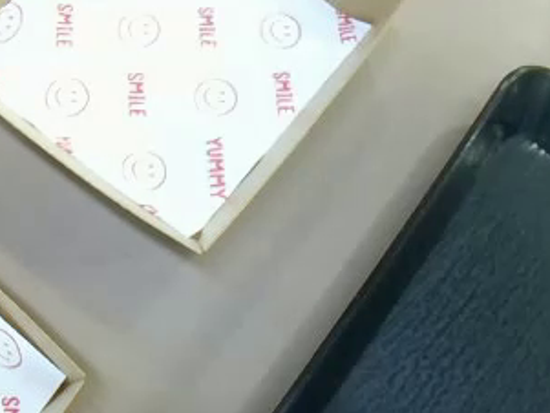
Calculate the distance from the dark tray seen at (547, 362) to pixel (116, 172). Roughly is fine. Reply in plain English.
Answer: A straight line from the dark tray seen at (547, 362) to pixel (116, 172) would be 195 millimeters long.
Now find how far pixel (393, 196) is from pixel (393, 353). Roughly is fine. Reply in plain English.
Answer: In the real scene, pixel (393, 353) and pixel (393, 196) are separated by 66 millimeters, point to point.
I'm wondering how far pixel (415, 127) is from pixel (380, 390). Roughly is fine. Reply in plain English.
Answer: Measured point to point, pixel (380, 390) and pixel (415, 127) are 115 millimeters apart.
